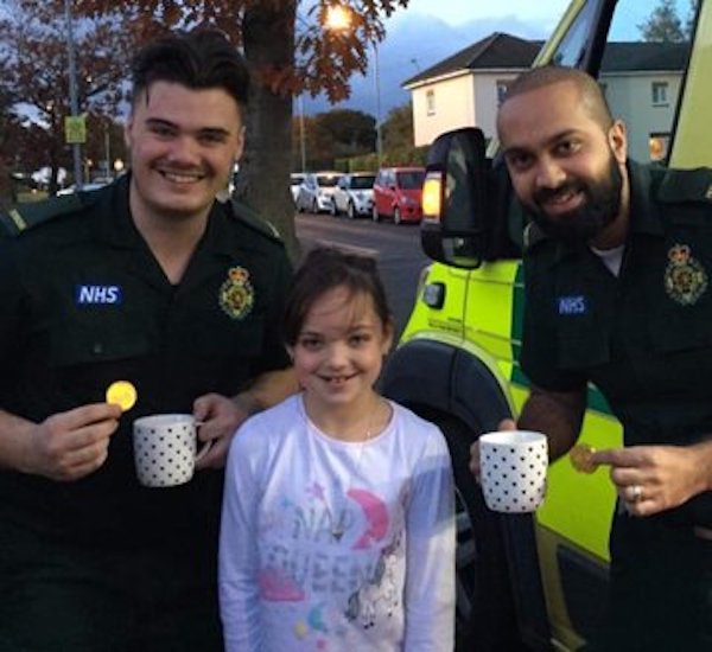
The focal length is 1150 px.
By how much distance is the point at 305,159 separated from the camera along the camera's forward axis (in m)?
75.2

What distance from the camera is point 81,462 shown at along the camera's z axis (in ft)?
7.40

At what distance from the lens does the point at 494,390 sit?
363cm

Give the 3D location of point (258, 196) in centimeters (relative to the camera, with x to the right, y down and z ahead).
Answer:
(-88, -117, 1037)

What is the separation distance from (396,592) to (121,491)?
67 centimetres

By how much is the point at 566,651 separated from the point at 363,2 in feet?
22.5

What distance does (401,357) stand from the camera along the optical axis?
4320mm

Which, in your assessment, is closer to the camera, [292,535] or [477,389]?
[292,535]

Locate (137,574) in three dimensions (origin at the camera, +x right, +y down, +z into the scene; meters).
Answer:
(-0.51, 0.58, 2.67)

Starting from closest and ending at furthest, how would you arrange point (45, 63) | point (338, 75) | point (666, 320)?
point (666, 320) → point (338, 75) → point (45, 63)

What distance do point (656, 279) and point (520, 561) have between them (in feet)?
4.36

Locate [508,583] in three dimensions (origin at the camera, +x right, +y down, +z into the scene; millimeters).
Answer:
(487, 825, 3684)

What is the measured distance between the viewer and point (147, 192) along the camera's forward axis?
254 cm

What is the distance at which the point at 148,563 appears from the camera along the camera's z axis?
268 cm

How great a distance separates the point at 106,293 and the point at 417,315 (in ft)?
6.40

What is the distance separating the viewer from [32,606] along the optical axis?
2.57m

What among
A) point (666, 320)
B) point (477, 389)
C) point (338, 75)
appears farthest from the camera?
point (338, 75)

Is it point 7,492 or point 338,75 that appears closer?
point 7,492

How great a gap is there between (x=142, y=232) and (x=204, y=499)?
0.65 m

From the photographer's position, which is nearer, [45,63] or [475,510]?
[475,510]

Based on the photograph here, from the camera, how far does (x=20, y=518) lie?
2.60 meters

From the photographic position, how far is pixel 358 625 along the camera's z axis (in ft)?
7.86

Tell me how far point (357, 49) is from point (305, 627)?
7.59m
